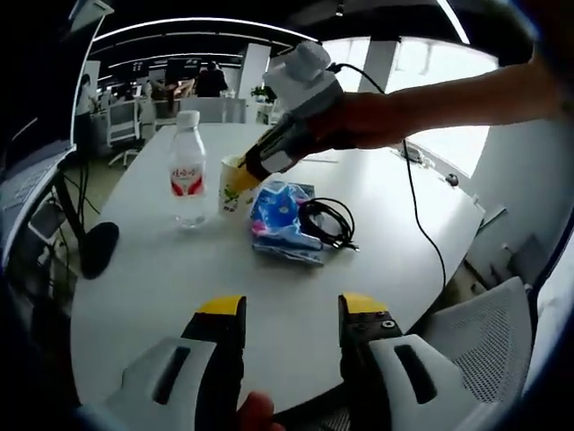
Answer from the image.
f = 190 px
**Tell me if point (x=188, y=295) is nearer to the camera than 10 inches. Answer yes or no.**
yes

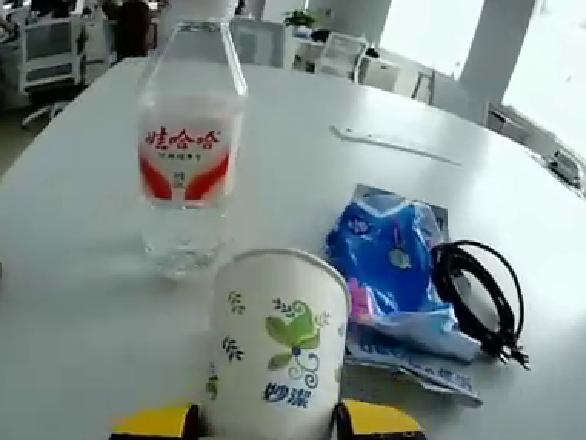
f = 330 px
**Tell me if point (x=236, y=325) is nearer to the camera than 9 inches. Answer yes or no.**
yes

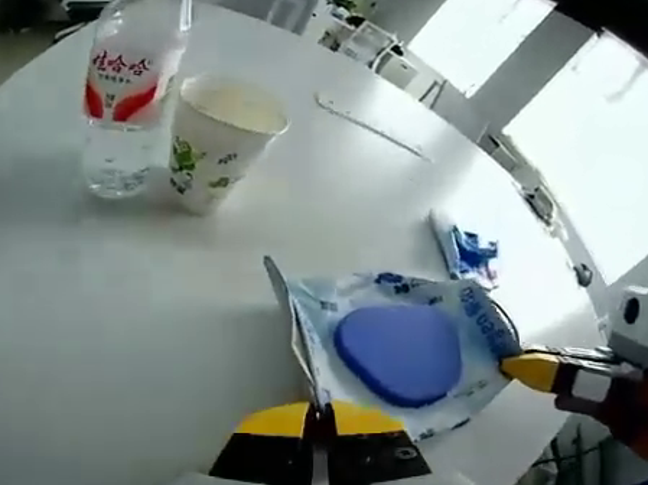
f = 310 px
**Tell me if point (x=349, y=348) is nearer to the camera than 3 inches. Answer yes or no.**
no

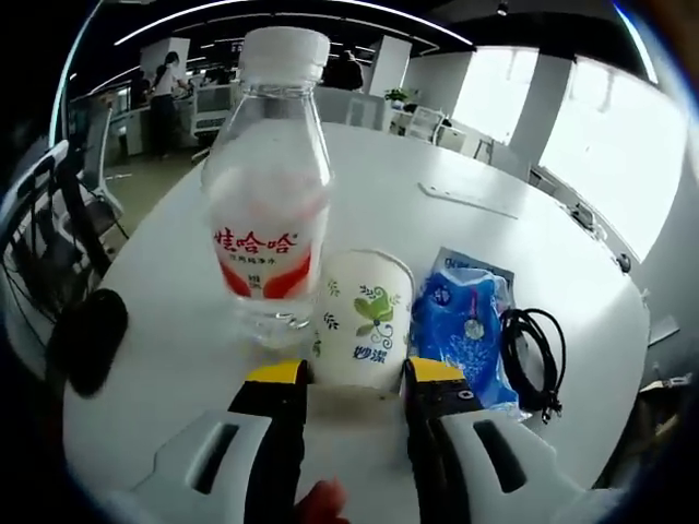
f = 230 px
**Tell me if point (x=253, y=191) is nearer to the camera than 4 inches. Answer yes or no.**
yes

